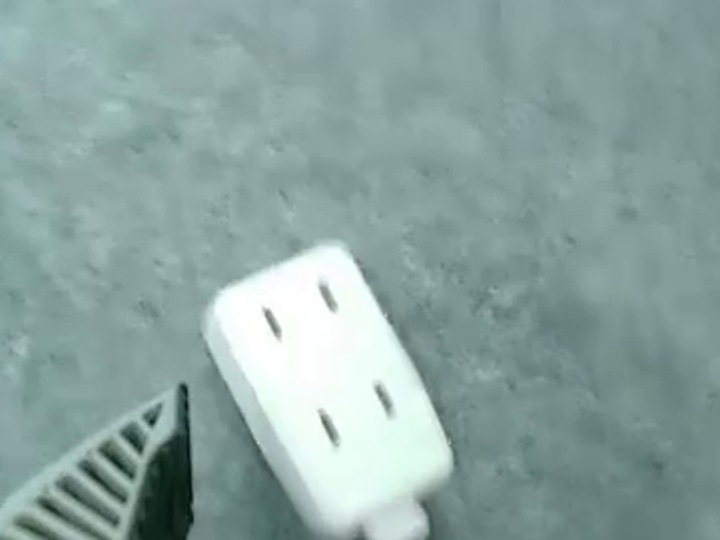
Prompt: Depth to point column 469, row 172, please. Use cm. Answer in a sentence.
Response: Measured from the camera, point column 469, row 172 is 18 centimeters away.

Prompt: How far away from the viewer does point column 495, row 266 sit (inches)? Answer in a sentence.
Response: Seen from the camera, point column 495, row 266 lies at a depth of 7 inches.

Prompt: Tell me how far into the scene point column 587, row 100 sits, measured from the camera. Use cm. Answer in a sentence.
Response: Along the camera's viewing axis, point column 587, row 100 is 19 centimeters out.

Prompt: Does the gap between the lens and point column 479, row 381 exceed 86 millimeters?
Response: yep

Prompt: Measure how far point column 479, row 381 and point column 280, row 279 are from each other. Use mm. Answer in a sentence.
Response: The distance separating point column 479, row 381 and point column 280, row 279 is roughly 50 millimeters.

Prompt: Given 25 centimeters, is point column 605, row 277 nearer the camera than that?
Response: yep

